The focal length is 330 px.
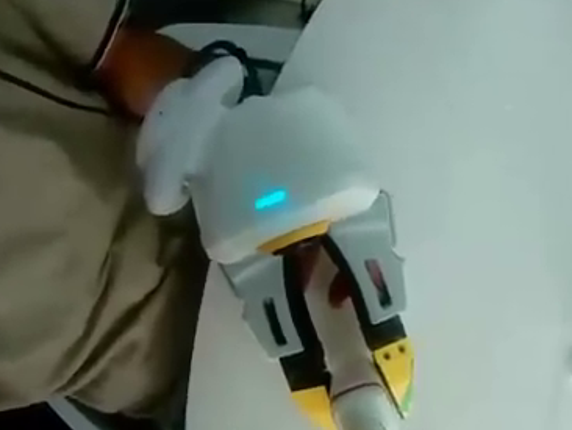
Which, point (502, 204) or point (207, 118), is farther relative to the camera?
point (502, 204)

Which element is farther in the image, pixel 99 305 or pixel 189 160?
pixel 99 305

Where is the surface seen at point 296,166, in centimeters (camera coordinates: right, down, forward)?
(0.3, -1.4, 9.9)

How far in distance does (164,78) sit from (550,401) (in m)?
0.419

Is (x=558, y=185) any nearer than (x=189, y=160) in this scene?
No

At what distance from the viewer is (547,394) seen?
17.8 cm

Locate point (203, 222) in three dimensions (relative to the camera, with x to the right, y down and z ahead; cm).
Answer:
(-2.6, 0.2, 10.5)

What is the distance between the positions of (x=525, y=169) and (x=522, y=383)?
0.177m

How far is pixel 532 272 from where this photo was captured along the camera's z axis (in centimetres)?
19.9

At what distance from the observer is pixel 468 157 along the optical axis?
22.1cm

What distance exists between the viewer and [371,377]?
0.464ft

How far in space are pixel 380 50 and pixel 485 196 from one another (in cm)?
14.7

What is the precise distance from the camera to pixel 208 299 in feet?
0.753

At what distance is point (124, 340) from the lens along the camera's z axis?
23.9 centimetres

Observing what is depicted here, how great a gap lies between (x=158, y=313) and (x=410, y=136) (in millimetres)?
237

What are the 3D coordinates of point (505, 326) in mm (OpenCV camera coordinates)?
(160, 79, 196)

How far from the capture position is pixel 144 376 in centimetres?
25.1

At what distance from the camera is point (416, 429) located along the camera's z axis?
0.192 meters

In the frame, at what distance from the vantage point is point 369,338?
0.158 meters

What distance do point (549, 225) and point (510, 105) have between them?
109 mm

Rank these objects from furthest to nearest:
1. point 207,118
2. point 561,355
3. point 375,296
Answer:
1. point 561,355
2. point 375,296
3. point 207,118

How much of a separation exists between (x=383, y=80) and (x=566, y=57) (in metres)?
0.211

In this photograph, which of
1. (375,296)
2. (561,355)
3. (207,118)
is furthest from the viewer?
(561,355)
